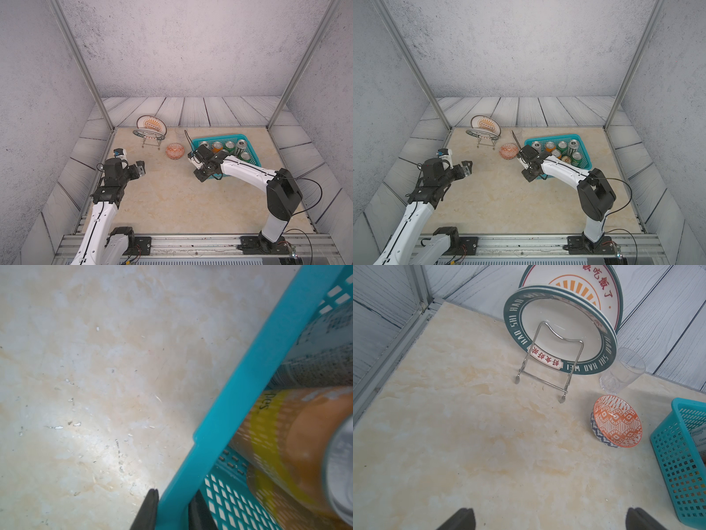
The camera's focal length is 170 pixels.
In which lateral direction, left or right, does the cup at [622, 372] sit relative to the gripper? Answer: Right.
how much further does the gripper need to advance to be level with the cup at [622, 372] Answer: 12.9 inches.
